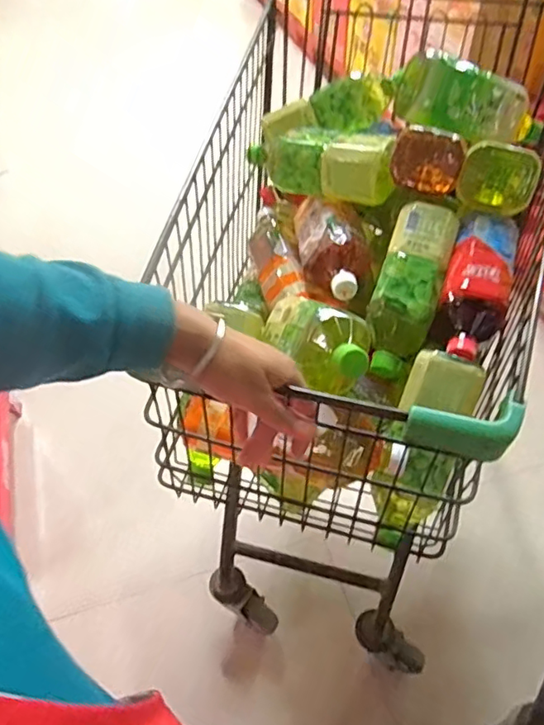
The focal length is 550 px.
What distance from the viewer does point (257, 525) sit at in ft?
3.456

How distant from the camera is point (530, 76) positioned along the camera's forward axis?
31.47 inches

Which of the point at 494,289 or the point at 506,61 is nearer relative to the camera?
the point at 494,289

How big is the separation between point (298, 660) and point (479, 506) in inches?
20.97

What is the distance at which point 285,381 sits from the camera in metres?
0.440

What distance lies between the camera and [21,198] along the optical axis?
2.209 meters

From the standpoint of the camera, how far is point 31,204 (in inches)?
87.70

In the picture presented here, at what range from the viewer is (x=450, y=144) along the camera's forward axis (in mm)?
663

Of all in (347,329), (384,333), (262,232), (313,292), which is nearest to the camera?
(347,329)

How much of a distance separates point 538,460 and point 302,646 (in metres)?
0.671

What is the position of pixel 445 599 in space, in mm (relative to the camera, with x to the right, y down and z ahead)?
(369, 506, 1181)

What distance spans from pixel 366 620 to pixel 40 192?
208.9 centimetres

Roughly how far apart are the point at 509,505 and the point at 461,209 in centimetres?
76.7

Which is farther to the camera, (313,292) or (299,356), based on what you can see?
(313,292)

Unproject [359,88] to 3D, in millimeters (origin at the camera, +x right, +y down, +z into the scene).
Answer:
(123, -388, 785)

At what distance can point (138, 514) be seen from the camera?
118.3cm

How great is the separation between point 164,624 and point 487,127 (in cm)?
98.9

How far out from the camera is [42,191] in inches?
90.29

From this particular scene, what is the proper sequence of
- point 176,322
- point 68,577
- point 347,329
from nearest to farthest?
1. point 176,322
2. point 347,329
3. point 68,577

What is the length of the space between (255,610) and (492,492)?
61.9 centimetres

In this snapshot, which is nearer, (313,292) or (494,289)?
(494,289)

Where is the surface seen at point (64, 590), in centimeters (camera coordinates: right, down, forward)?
(-41.2, 45.5, 110.4)

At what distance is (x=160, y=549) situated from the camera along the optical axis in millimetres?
1124
